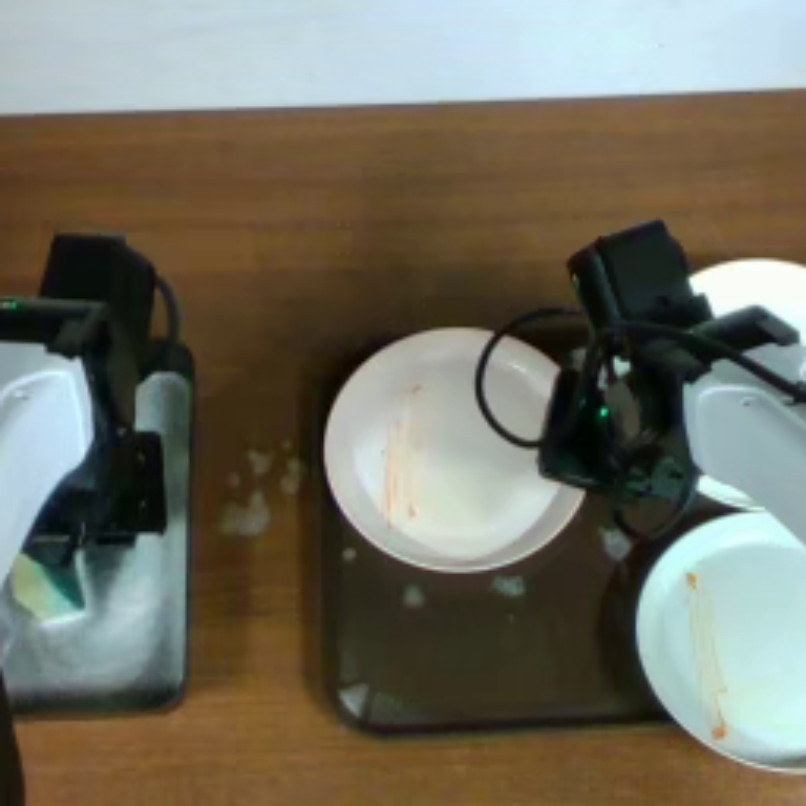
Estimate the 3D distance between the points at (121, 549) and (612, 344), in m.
0.313
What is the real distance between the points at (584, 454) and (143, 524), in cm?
26.8
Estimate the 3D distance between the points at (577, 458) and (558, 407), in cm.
3.3
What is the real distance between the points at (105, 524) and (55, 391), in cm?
21.1
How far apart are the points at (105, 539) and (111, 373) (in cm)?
19.3
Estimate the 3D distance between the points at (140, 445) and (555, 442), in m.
0.250
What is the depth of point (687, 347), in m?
0.706
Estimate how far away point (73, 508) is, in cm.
80.2
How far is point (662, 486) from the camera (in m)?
0.886
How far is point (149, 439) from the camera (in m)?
0.863
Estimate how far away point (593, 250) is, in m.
0.791
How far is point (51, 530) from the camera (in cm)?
82.8
